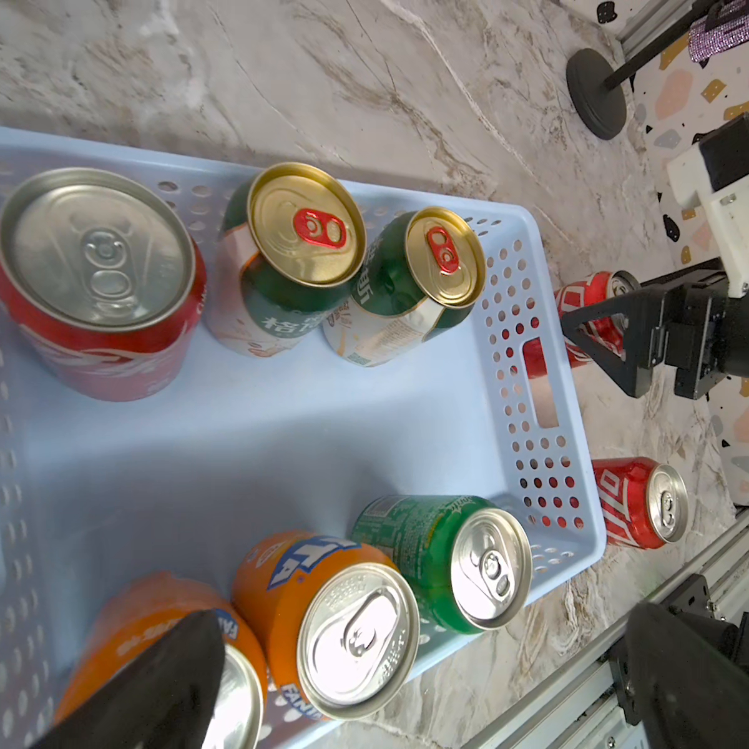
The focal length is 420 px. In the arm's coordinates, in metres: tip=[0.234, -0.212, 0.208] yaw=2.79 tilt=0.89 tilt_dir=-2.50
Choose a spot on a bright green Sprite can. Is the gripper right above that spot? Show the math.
Bright green Sprite can: at (457, 544)
Going straight down, the gripper lands at: (288, 570)
Gap right in the picture ~ 0.073 m
Gap up in the picture ~ 0.007 m
Picture right, in the arm's axes = (cos(yaw), sin(yaw)) = (cos(2.79), sin(2.79)) = (-0.939, 0.344)
Picture up, in the arm's axes = (-sin(yaw), cos(yaw)) = (-0.344, -0.939)
Move = gap right * picture right + gap up * picture up = 0.073 * (-0.939, 0.344) + 0.007 * (-0.344, -0.939) = (-0.071, 0.019) m
Goal = tip + move = (0.234, -0.212) + (-0.071, 0.019) = (0.163, -0.193) m
Length of the move = sqrt((-0.071)**2 + 0.019**2) = 0.073 m
Lined up (within 0.02 m)? 0.073 >= 0.02, so no
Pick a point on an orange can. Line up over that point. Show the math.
Orange can: at (324, 597)
Going straight down, the gripper lands at: (288, 570)
Gap right in the picture ~ 0.008 m
Gap up in the picture ~ -0.008 m
Picture right, in the arm's axes = (cos(yaw), sin(yaw)) = (cos(2.79), sin(2.79)) = (-0.939, 0.344)
Picture up, in the arm's axes = (-sin(yaw), cos(yaw)) = (-0.344, -0.939)
Move = gap right * picture right + gap up * picture up = 0.008 * (-0.939, 0.344) + (-0.008) * (-0.344, -0.939) = (-0.005, 0.010) m
Goal = tip + move = (0.234, -0.212) + (-0.005, 0.010) = (0.229, -0.202) m
Length of the move = sqrt((-0.005)**2 + 0.010**2) = 0.011 m
Lined up before the move (within 0.02 m)? 0.011 < 0.02, so yes
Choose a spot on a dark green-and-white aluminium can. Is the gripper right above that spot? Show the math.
Dark green-and-white aluminium can: at (420, 282)
Going straight down, the gripper lands at: (288, 570)
Gap right in the picture ~ 0.047 m
Gap up in the picture ~ 0.124 m
Picture right, in the arm's axes = (cos(yaw), sin(yaw)) = (cos(2.79), sin(2.79)) = (-0.939, 0.344)
Picture up, in the arm's axes = (-sin(yaw), cos(yaw)) = (-0.344, -0.939)
Move = gap right * picture right + gap up * picture up = 0.047 * (-0.939, 0.344) + 0.124 * (-0.344, -0.939) = (-0.087, -0.100) m
Goal = tip + move = (0.234, -0.212) + (-0.087, -0.100) = (0.147, -0.312) m
Length of the move = sqrt((-0.087)**2 + (-0.100)**2) = 0.133 m
Lined up (within 0.02 m)? 0.133 >= 0.02, so no
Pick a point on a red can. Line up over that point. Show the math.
Red can: at (95, 263)
Going straight down, the gripper lands at: (288, 570)
Gap right in the picture ~ -0.078 m
Gap up in the picture ~ 0.098 m
Picture right, in the arm's axes = (cos(yaw), sin(yaw)) = (cos(2.79), sin(2.79)) = (-0.939, 0.344)
Picture up, in the arm's axes = (-sin(yaw), cos(yaw)) = (-0.344, -0.939)
Move = gap right * picture right + gap up * picture up = -0.078 * (-0.939, 0.344) + 0.098 * (-0.344, -0.939) = (0.040, -0.119) m
Goal = tip + move = (0.234, -0.212) + (0.040, -0.119) = (0.274, -0.331) m
Length of the move = sqrt(0.040**2 + (-0.119)**2) = 0.126 m
Lined up before the move (within 0.02 m)? 0.126 >= 0.02, so no
